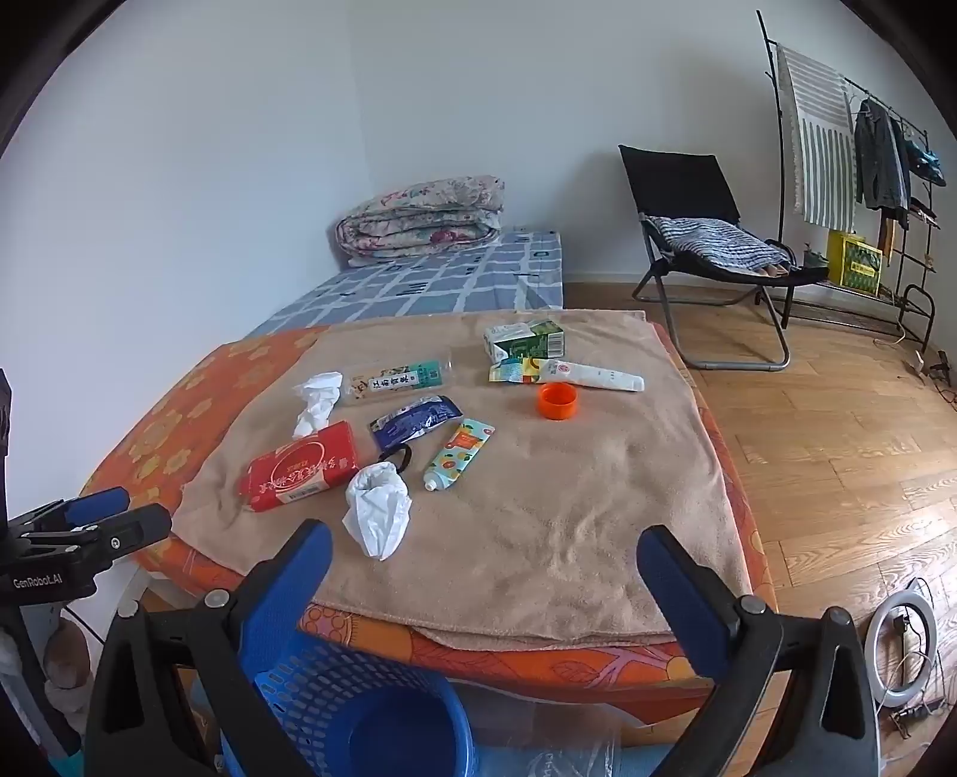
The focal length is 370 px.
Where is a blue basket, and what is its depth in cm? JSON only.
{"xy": [359, 712], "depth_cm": 37.7}
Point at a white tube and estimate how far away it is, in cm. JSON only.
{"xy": [599, 375], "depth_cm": 45.2}
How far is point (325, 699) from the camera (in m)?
0.336
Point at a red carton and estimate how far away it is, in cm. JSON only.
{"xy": [299, 467], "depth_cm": 36.4}
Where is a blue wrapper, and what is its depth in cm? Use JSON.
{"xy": [413, 422], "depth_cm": 41.3}
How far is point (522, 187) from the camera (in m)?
1.615
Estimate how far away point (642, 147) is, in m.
1.351
